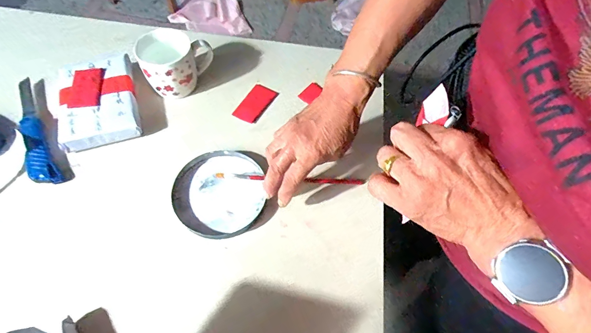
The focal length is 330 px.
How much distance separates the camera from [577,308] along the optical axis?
209mm

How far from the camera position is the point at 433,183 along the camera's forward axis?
0.254 m

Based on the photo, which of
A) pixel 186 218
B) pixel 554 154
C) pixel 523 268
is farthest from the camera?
pixel 186 218

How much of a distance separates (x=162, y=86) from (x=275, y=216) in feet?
0.884

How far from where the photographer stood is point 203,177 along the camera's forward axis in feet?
1.570

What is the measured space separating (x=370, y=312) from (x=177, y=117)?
0.397 metres

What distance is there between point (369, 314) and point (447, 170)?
0.226m

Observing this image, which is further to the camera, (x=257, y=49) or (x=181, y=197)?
(x=257, y=49)

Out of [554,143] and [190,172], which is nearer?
[554,143]

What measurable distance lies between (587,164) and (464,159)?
79mm

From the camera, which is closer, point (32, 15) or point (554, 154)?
point (554, 154)

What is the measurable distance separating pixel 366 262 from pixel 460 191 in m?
0.210

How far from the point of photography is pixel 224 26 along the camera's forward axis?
1.591 meters

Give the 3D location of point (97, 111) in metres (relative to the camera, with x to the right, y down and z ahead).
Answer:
(-0.287, -0.080, 0.486)

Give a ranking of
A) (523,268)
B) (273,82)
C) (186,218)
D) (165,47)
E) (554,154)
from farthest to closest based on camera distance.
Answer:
(273,82) → (165,47) → (186,218) → (523,268) → (554,154)

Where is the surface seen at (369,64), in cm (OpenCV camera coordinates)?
(8.1, -11.1, 36.3)

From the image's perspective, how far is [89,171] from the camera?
48.2 centimetres

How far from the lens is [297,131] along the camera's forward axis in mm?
398

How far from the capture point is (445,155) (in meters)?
0.252

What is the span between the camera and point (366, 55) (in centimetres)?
36.3

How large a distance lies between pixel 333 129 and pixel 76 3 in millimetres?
2008

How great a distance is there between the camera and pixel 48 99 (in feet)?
1.903

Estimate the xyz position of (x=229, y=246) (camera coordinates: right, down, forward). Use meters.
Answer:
(-0.086, 0.103, 0.435)
